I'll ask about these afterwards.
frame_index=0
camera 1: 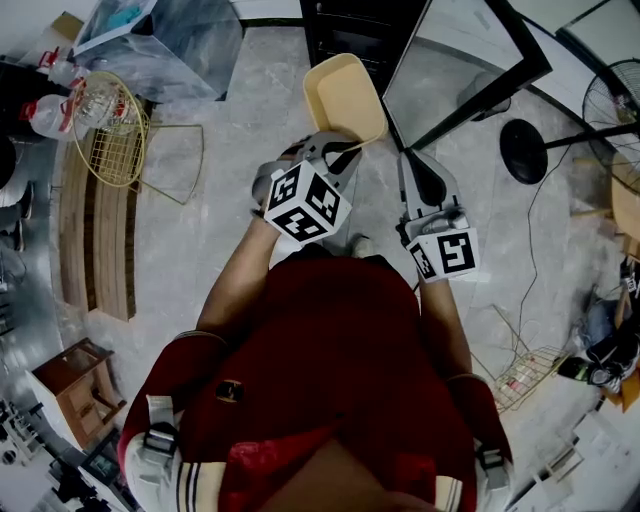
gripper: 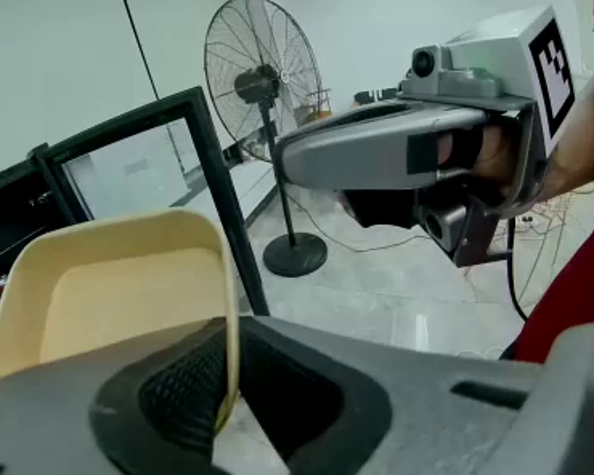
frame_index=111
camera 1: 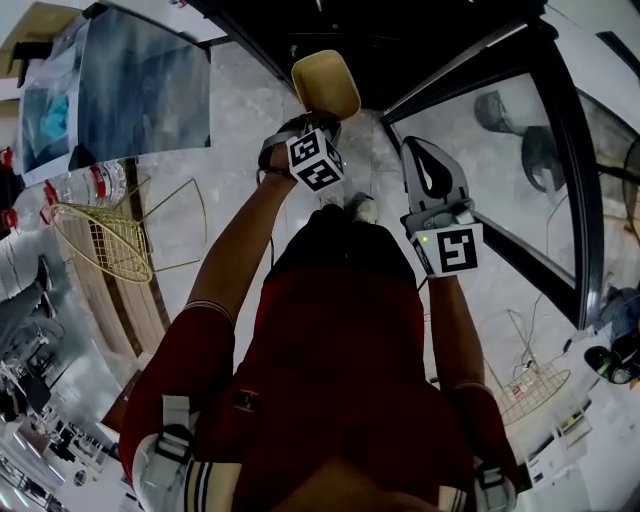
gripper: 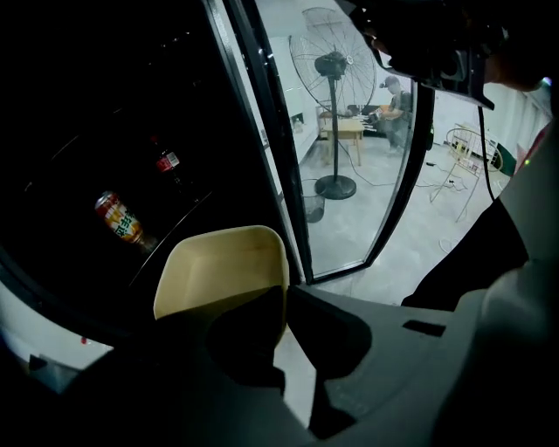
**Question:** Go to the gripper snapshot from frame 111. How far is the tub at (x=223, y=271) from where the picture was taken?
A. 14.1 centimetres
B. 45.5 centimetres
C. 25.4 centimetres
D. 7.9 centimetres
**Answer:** A. 14.1 centimetres

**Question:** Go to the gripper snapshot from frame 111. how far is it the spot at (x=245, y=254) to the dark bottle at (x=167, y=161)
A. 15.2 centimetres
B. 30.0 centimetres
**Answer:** B. 30.0 centimetres

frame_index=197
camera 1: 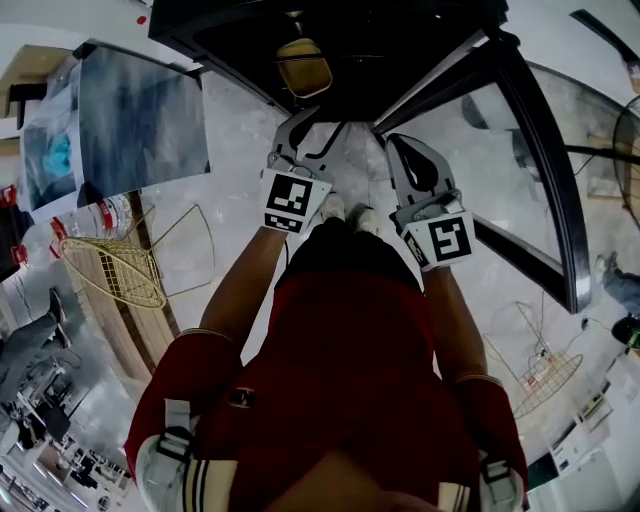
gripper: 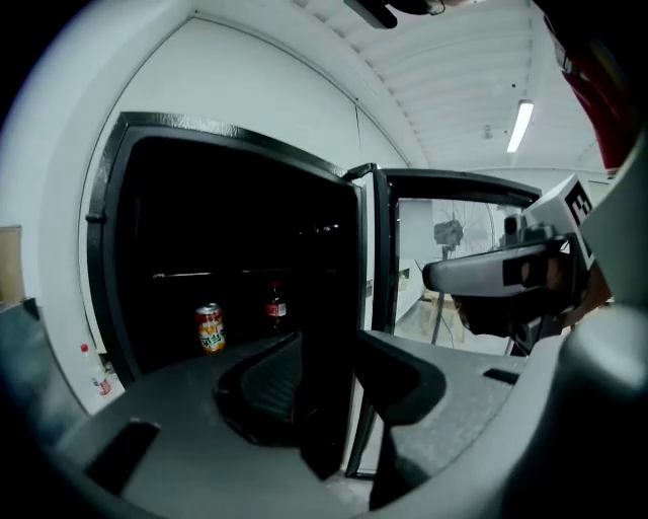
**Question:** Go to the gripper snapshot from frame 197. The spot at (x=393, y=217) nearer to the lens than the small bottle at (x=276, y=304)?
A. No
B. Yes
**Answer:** B. Yes

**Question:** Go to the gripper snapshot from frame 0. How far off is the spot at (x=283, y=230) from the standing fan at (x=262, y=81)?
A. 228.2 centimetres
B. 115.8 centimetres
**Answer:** B. 115.8 centimetres

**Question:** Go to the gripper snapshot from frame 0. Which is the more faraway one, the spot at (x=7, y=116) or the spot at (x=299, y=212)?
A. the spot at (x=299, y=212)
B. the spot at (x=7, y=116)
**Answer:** A. the spot at (x=299, y=212)

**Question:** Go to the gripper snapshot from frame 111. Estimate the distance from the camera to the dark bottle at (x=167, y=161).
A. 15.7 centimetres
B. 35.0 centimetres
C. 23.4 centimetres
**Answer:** C. 23.4 centimetres

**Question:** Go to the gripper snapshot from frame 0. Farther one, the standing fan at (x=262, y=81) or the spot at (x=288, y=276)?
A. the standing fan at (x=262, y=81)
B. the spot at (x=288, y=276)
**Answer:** B. the spot at (x=288, y=276)

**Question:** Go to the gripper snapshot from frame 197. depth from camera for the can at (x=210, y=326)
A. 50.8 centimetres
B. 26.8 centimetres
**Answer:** B. 26.8 centimetres

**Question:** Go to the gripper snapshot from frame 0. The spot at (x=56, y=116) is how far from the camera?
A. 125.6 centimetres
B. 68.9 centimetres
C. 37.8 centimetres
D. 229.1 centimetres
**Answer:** B. 68.9 centimetres

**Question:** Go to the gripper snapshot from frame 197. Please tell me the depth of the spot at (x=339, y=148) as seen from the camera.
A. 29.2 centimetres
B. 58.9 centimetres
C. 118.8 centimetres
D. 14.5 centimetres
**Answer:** C. 118.8 centimetres

